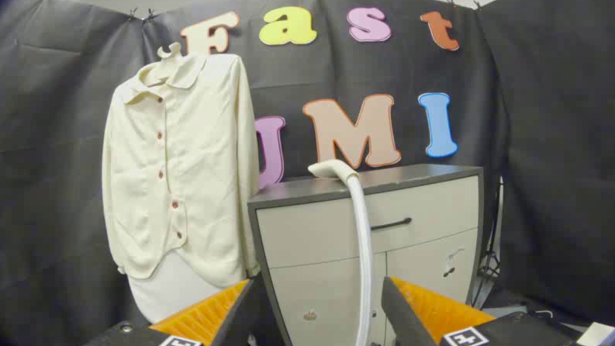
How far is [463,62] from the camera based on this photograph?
0.918 m

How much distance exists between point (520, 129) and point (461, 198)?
0.815m

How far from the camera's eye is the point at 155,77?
21.07 inches

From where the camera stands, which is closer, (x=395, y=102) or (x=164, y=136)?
(x=164, y=136)

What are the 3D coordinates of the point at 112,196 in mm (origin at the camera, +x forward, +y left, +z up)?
(515, 507, -65)

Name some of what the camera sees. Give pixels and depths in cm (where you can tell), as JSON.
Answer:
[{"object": "cabinet", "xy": [432, 208], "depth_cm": 50.2}, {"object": "hanger", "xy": [172, 51]}]

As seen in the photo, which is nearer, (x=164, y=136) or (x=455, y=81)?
(x=164, y=136)

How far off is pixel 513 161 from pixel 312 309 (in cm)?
117.0

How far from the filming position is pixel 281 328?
0.508 m

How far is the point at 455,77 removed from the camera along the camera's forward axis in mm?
922

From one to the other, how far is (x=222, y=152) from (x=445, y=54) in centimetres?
105.7

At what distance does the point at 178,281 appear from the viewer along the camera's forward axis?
481 millimetres

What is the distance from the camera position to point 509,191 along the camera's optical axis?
3.276ft

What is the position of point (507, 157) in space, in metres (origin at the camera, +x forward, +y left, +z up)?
(0.974, -0.988, 0.095)

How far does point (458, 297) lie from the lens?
0.531 m

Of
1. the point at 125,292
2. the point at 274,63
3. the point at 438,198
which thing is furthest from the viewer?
the point at 274,63

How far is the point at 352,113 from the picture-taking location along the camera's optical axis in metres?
0.907

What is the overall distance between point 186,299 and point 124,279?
0.368 metres
